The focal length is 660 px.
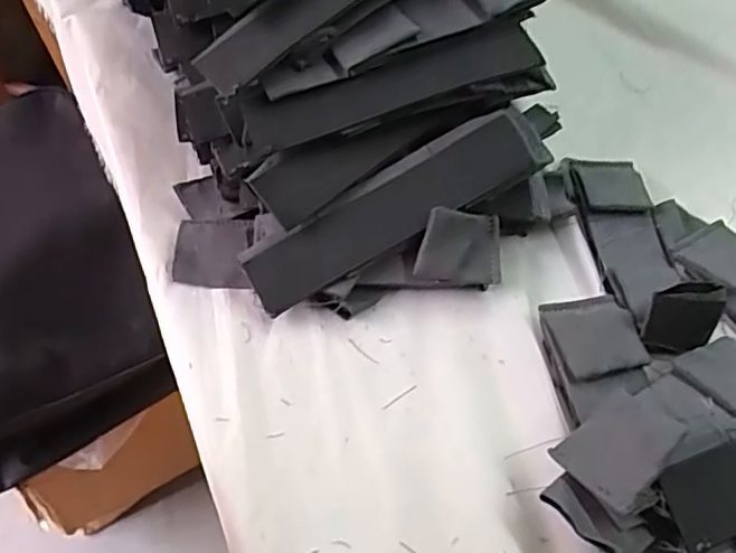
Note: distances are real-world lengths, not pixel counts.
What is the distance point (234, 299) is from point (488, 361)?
0.157 m

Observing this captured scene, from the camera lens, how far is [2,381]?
707mm

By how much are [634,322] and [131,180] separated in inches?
13.22

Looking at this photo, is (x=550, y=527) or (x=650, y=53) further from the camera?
(x=650, y=53)

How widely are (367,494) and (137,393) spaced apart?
556 millimetres

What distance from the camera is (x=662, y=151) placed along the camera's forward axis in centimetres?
51.3

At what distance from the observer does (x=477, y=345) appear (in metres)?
0.388

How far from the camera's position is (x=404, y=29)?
39.6cm

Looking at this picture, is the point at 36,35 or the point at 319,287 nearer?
the point at 319,287

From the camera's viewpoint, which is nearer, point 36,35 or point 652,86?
point 652,86

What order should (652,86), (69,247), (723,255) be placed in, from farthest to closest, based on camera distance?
(69,247)
(652,86)
(723,255)

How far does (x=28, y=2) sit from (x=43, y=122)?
47.5 cm

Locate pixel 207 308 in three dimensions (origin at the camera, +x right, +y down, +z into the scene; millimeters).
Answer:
(-97, 19, 396)

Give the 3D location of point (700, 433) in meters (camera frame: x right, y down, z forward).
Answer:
(0.158, 0.075, 0.313)

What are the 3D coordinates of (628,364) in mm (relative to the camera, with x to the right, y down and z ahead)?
(143, 48, 361)

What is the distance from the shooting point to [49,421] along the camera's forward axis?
737 mm

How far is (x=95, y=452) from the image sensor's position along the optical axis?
809mm

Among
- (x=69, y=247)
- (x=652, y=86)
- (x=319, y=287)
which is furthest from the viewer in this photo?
(x=69, y=247)

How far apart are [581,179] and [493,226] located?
0.094 meters

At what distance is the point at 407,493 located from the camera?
1.084 ft

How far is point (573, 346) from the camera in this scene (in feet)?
1.214

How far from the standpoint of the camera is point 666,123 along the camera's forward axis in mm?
537

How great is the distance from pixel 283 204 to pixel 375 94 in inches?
3.41
